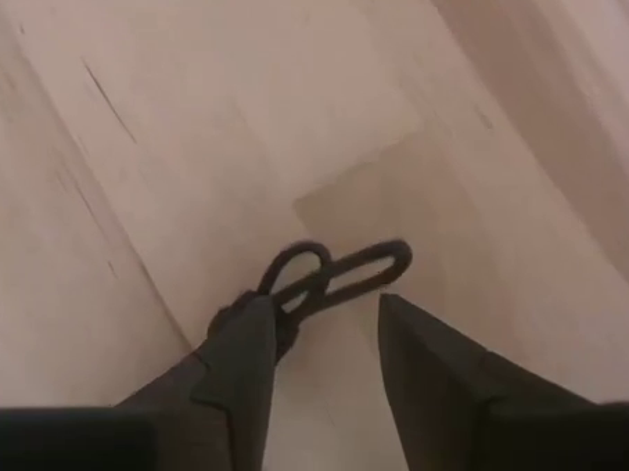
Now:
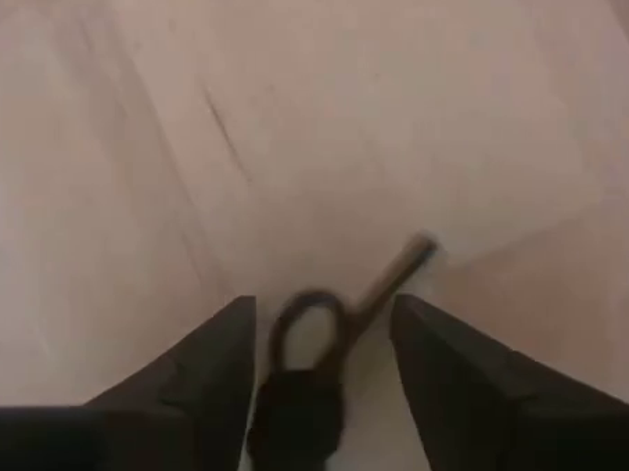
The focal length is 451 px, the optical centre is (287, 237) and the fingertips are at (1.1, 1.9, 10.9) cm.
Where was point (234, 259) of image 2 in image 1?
[133, 210]
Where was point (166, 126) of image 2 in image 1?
[55, 96]
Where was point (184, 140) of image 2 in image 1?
[72, 107]
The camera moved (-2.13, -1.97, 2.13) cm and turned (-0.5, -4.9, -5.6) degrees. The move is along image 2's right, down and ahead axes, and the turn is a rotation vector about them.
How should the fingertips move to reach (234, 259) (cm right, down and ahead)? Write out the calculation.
Match in image 1: (133, 210)
Lens distortion: small
Without the rotation = (133, 210) rotated by (0.5, 4.9, 5.6) degrees = (178, 194)
Parallax in y = 194 − 259 = -65 px
Pixels from centre = 194 − 237 = -43 px
Depth = (focal length × move down − pixels from centre × move ahead) ÷ parallax = (451 × (-1.97) − (-43) × 2.13) ÷ (-65) = (-888.47 − (-91.59)) ÷ (-65) = -796.88 ÷ (-65) = 12.3 cm
Right of the camera = (x − centre x) × depth ÷ focal length = (234 − 287) × 12.3 ÷ 451 = -1.4 cm
Down from the camera = (y − centre y) × depth ÷ focal length = (259 − 237) × 12.3 ÷ 451 = 0.6 cm
From the fingertips = (right, down, depth) − fingertips = (-1.4, 0.6, 12.3) − (1.1, 1.9, 10.9) = (-2.5, -1.3, 1.4) cm
If I closed now, would that point be between the fingertips? no
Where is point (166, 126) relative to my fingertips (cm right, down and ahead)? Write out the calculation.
Match in image 1: (55, 96)
Lens distortion: small
Without the rotation = (55, 96) rotated by (0.5, 4.9, 5.6) degrees = (115, 78)
Parallax in x = 115 − 166 = -51 px
Pixels from centre = 115 − 287 = -172 px
Depth = (focal length × move right − pixels from centre × move ahead) ÷ parallax = (451 × (-2.13) − (-172) × 2.13) ÷ (-51) = (-960.63 − (-366.36)) ÷ (-51) = -594.27 ÷ (-51) = 11.7 cm
Right of the camera = (x − centre x) × depth ÷ focal length = (166 − 287) × 11.7 ÷ 451 = -3.1 cm
Down from the camera = (y − centre y) × depth ÷ focal length = (126 − 237) × 11.7 ÷ 451 = -2.9 cm
From the fingertips = (right, down, depth) − fingertips = (-3.1, -2.9, 11.7) − (1.1, 1.9, 10.9) = (-4.2, -4.8, 0.8) cm
If I closed now, would that point be between the fingertips? no
